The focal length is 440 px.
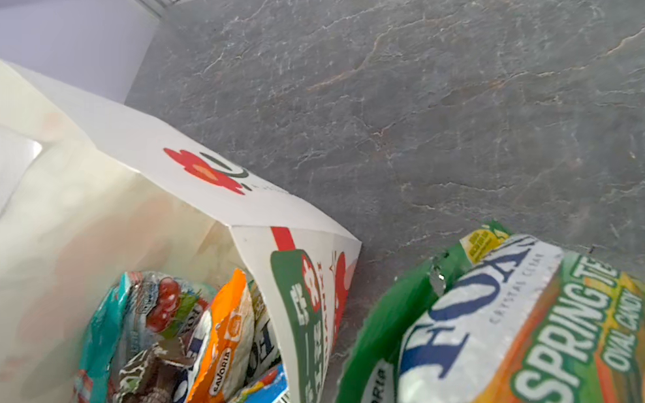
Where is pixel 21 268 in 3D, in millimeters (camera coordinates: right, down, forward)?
(-154, 33, 268)

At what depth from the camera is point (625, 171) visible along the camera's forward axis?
0.290 meters

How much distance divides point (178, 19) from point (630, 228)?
0.754m

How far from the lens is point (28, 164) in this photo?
9.66 inches

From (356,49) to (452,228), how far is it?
0.823 feet

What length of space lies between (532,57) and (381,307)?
34.1cm

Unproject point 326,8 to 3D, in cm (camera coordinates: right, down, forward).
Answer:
(1.1, -23.4, 57.2)

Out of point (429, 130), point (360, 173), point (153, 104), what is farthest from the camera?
point (153, 104)

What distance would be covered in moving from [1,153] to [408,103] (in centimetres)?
31.6

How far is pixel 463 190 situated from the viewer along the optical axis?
1.198 ft

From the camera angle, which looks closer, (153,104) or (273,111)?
(273,111)

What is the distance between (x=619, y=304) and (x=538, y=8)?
366 mm

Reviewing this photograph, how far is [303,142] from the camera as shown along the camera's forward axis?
50.8 cm

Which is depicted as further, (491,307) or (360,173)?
(360,173)

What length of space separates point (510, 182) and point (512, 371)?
28.6 centimetres

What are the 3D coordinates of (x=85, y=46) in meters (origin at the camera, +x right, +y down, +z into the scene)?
(-0.375, -0.239, 0.804)

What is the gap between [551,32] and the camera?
364 millimetres

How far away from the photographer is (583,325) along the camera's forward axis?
9.5cm

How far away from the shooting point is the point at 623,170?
291 mm

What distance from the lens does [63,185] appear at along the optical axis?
10.46 inches

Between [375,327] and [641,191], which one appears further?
[641,191]

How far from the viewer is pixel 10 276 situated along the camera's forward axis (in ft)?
0.872

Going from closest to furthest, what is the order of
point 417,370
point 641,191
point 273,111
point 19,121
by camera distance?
point 417,370 < point 19,121 < point 641,191 < point 273,111
